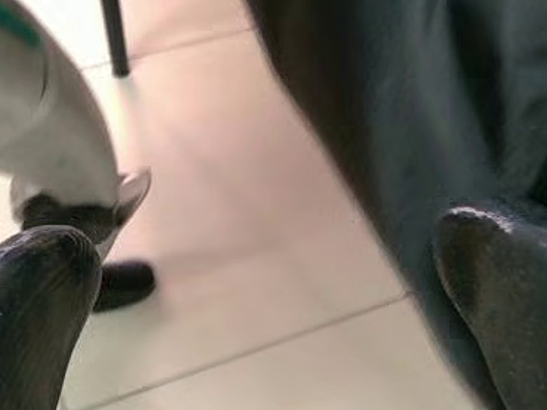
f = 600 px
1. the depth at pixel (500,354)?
9.2 cm.
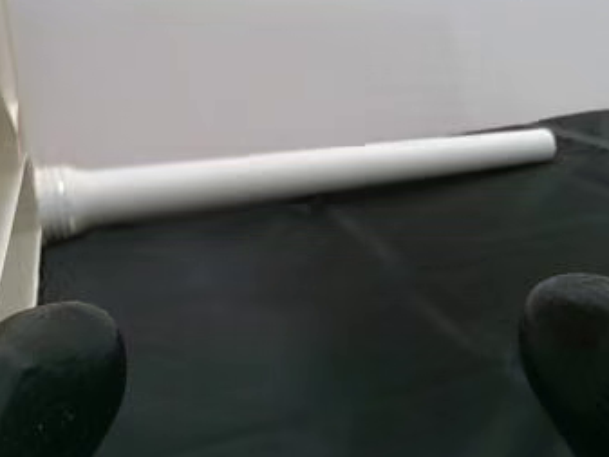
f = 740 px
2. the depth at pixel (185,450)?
28.5 cm.
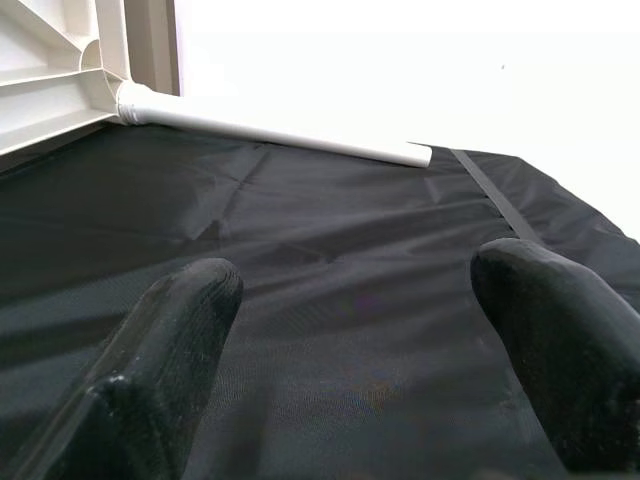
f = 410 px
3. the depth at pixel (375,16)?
63.1 cm.
